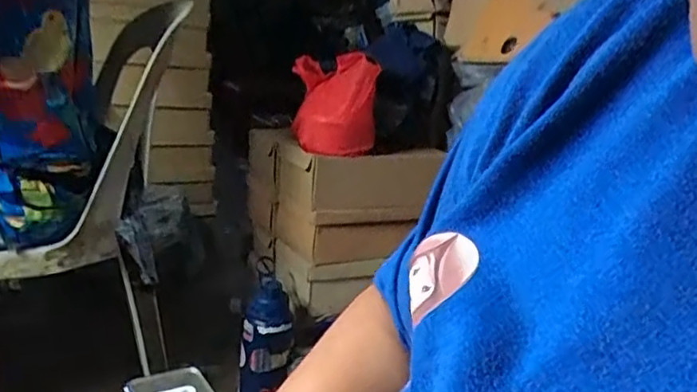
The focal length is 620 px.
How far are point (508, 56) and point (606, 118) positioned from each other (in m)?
0.901

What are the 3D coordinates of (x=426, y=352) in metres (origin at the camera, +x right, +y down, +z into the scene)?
(0.024, 0.049, 0.195)

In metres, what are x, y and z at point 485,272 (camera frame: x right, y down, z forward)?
(0.046, 0.026, 0.210)

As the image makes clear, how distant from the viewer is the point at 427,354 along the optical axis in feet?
0.637

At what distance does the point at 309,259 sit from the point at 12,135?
0.567 m

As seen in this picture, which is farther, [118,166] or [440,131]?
[440,131]

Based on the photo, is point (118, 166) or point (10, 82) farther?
point (118, 166)

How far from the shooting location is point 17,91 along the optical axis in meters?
0.837

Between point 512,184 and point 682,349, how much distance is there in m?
0.079

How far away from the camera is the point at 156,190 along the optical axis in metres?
1.724

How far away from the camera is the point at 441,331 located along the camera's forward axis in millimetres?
197

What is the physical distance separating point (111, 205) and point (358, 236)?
18.12 inches

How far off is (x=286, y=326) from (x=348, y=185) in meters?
0.279

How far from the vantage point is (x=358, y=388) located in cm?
33.9

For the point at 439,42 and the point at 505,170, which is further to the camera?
the point at 439,42

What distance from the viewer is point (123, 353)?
1770 millimetres

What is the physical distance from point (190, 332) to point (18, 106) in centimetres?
79.8

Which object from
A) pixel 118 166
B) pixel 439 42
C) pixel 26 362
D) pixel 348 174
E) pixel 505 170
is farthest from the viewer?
pixel 26 362

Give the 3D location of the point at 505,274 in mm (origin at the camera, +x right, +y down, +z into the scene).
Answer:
(52, 26, 205)

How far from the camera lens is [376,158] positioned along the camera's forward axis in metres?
1.190

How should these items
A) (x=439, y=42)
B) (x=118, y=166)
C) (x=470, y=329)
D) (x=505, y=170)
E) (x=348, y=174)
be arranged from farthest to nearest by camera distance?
(x=439, y=42), (x=348, y=174), (x=118, y=166), (x=505, y=170), (x=470, y=329)

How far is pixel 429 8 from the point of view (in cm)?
139.5

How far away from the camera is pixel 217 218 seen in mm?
1928
